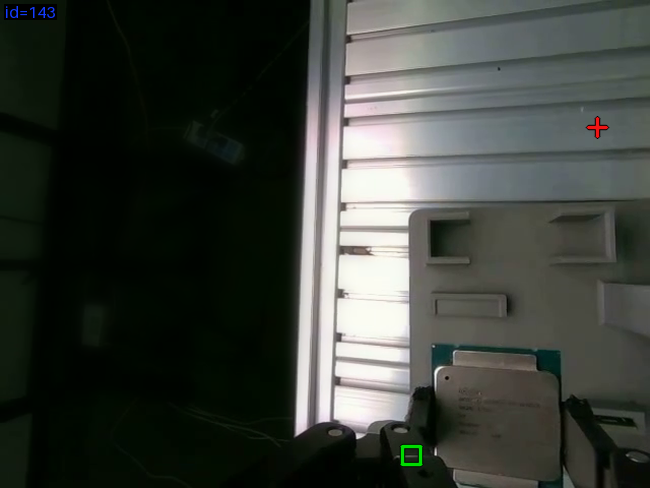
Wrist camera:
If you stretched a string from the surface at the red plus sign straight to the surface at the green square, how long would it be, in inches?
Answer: About 11.4 inches
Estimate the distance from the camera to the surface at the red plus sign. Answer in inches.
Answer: About 11.4 inches
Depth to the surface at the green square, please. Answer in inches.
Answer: About 4.4 inches
